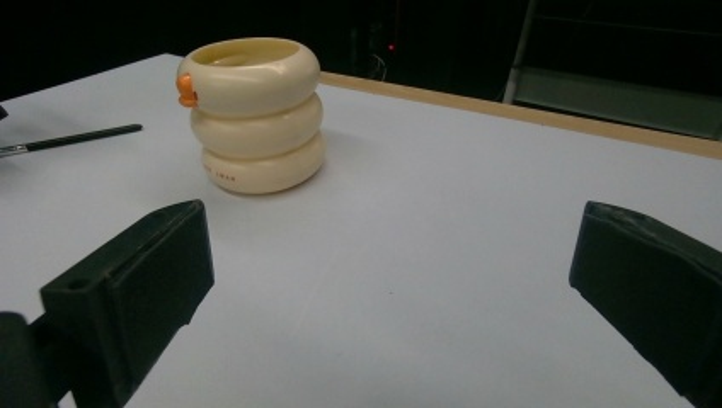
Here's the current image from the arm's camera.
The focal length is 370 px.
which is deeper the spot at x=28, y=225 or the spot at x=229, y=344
the spot at x=28, y=225

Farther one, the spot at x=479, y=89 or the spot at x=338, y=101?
the spot at x=479, y=89

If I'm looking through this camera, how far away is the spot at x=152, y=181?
31.1cm

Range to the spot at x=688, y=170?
31.0cm

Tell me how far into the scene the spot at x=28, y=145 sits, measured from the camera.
36.0cm

